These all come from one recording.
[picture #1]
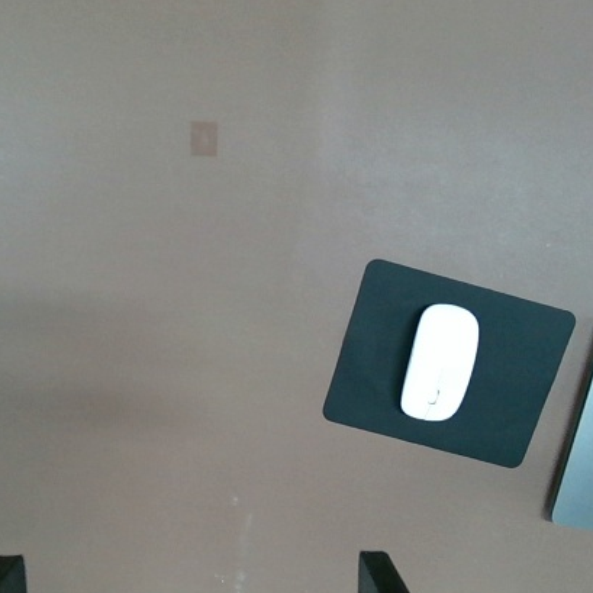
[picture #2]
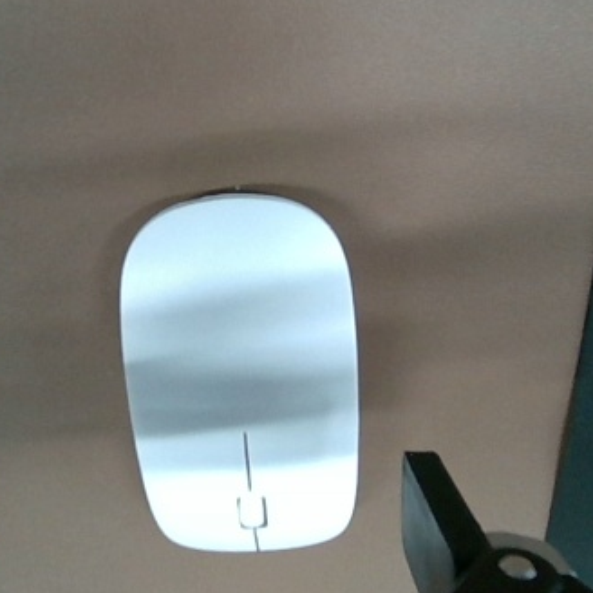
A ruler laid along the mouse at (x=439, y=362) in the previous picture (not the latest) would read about 11.1cm.
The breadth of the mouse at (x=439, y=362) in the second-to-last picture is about 5.9cm.
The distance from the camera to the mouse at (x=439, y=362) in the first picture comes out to 51.8cm.
